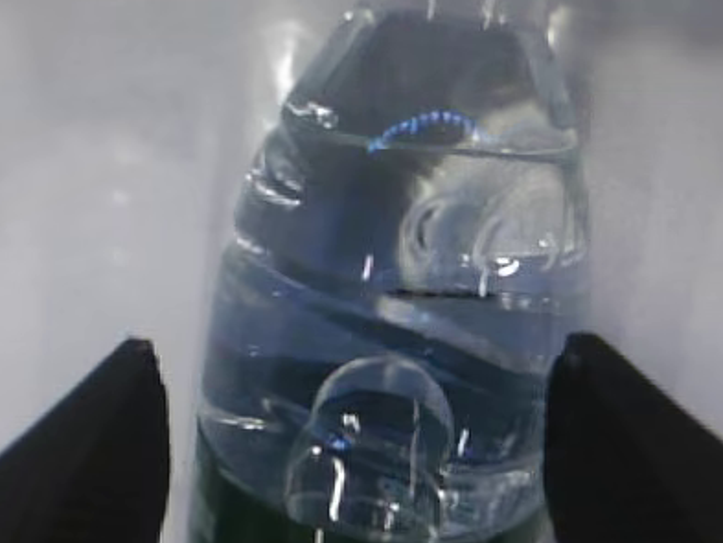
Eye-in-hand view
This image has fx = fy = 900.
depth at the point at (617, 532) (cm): 9.7
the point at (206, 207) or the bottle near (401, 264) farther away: point at (206, 207)
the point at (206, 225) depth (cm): 18.0
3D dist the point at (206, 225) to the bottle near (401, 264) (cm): 6.7
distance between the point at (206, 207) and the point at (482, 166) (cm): 6.8
